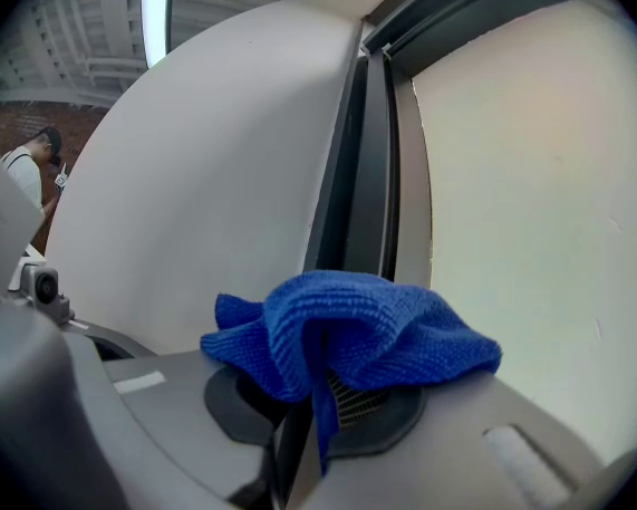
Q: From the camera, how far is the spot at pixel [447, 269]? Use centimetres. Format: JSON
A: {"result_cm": 13.2}
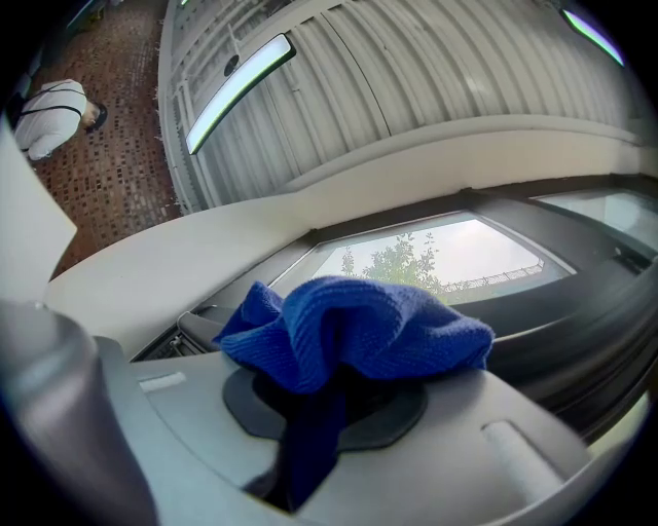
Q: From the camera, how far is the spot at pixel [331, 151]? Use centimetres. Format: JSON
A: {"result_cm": 100.8}
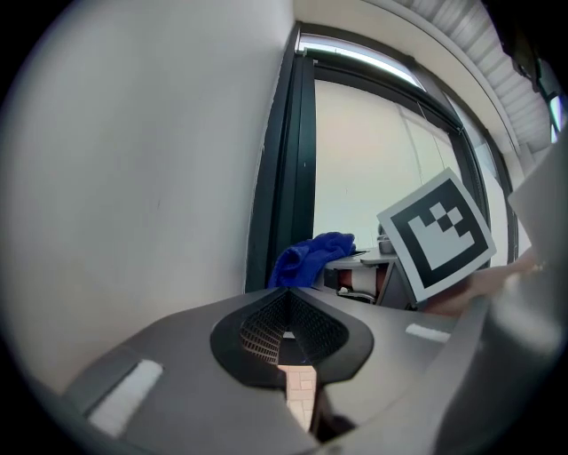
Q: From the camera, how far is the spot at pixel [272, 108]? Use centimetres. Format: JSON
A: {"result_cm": 22.2}
